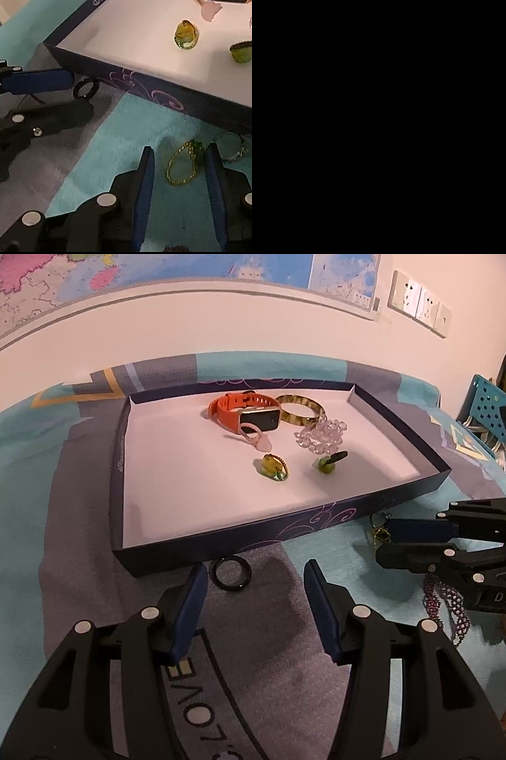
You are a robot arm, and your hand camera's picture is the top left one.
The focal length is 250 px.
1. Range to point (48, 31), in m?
The depth is 0.309 m.
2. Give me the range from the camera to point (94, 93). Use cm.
Point (94, 93) sits about 19.5 cm away.
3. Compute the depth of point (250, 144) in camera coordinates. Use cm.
11.9 cm.
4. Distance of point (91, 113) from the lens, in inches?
I'd say 6.4 in.
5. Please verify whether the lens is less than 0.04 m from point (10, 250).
no
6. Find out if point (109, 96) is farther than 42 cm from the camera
no
